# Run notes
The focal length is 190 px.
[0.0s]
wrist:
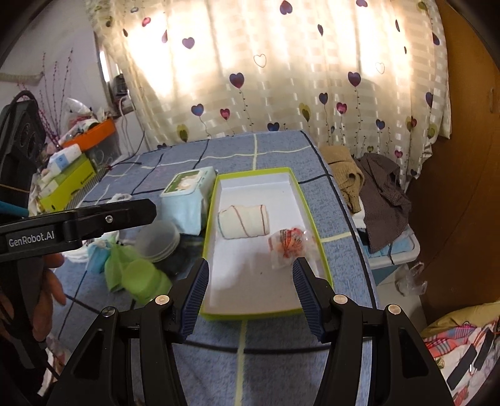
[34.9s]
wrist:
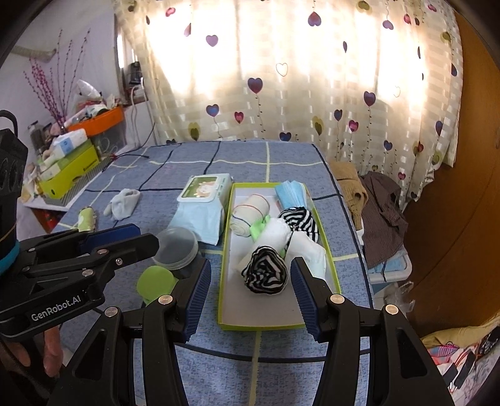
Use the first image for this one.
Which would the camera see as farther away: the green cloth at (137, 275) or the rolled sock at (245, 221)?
the rolled sock

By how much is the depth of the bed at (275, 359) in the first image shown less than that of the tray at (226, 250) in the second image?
11.9 cm

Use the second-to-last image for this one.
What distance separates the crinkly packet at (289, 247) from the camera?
24.2 cm

